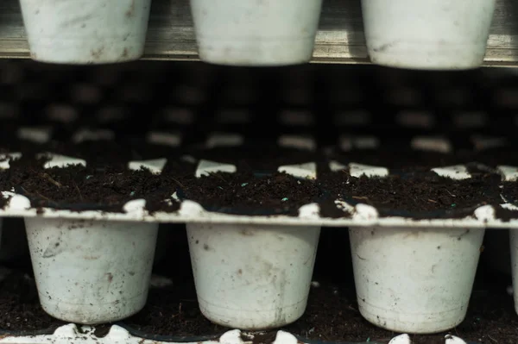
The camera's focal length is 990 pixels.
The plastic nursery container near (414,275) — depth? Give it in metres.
It's roughly 0.38 metres from the lens.
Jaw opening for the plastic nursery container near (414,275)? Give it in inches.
It measures about 2 inches.
